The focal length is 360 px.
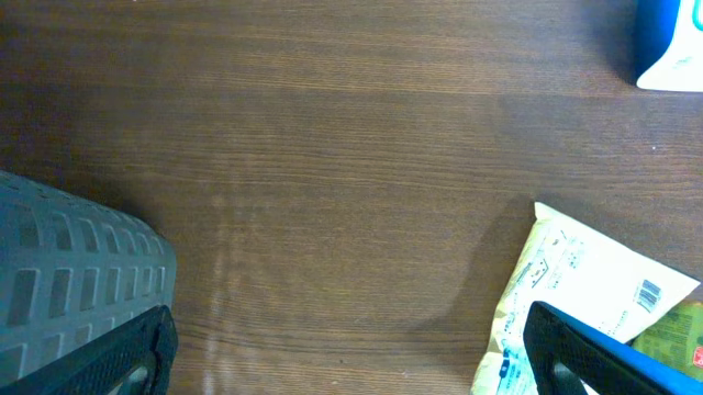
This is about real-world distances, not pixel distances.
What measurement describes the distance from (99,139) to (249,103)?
0.555 ft

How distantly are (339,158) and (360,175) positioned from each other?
0.028 meters

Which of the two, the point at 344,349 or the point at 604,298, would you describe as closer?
the point at 604,298

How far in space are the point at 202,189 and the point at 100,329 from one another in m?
0.171

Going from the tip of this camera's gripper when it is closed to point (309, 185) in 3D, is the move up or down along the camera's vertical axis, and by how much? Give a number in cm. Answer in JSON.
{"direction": "up", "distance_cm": 4.6}

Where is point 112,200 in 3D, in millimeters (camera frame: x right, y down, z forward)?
(-254, 2, 373)

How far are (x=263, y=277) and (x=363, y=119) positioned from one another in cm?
19.3

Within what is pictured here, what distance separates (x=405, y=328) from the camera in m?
0.343

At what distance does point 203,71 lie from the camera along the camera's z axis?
1.299ft

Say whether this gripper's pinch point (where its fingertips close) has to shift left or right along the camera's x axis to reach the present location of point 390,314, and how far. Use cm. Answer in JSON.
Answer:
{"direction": "right", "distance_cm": 3.8}

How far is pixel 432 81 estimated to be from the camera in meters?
0.387

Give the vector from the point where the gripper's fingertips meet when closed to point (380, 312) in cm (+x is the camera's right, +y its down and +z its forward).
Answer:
(2.8, 7.7, 25.2)

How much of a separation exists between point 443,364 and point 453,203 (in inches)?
6.14

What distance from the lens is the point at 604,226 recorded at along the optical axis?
35.4cm

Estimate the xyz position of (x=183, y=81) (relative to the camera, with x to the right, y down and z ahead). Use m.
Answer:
(-0.188, -0.130, 0.395)

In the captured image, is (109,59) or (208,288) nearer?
(208,288)

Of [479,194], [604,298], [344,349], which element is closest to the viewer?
[604,298]

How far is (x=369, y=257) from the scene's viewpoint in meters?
0.356

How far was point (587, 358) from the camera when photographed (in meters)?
0.070

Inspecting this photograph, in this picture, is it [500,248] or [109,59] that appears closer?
[500,248]

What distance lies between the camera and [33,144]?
0.386 m

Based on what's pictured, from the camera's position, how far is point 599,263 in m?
0.298

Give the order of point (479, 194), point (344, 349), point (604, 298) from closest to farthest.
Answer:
point (604, 298) → point (344, 349) → point (479, 194)

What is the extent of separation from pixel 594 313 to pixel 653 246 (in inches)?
5.17

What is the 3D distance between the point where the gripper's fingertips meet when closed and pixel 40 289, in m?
0.183

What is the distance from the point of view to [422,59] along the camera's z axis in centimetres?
39.1

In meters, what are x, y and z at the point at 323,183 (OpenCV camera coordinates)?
(-0.030, -0.015, 0.370)
